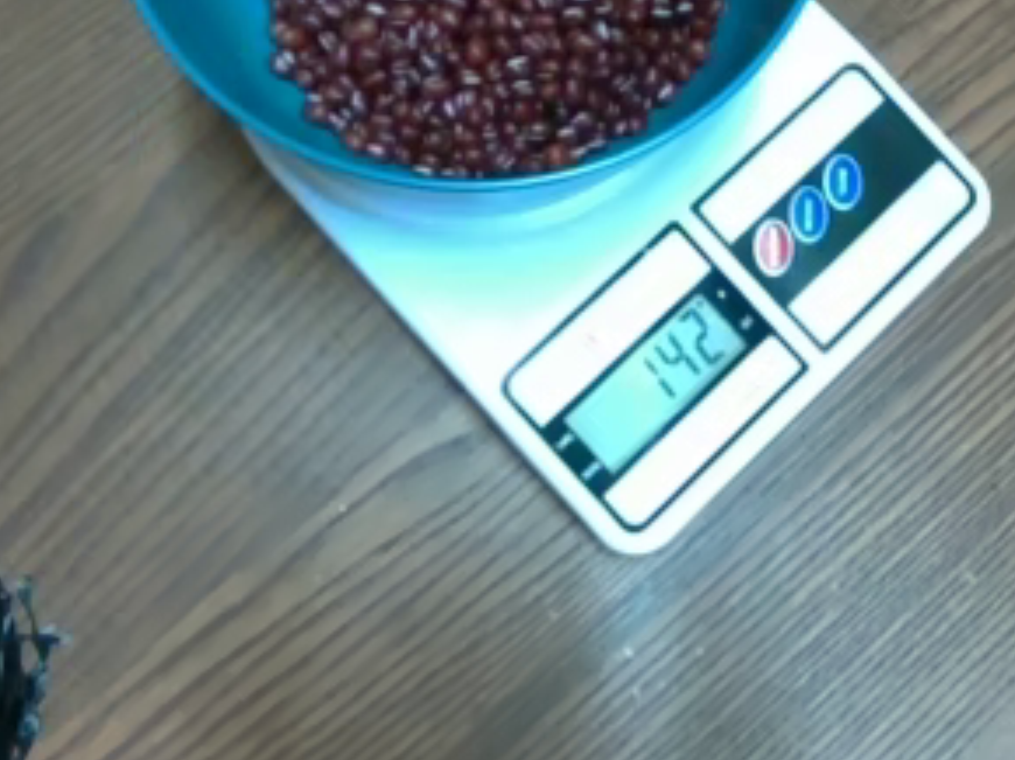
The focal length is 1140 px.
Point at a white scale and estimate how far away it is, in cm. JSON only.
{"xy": [642, 302], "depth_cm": 31.2}
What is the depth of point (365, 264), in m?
0.310
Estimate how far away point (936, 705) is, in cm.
30.7
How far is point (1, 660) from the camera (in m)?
0.093
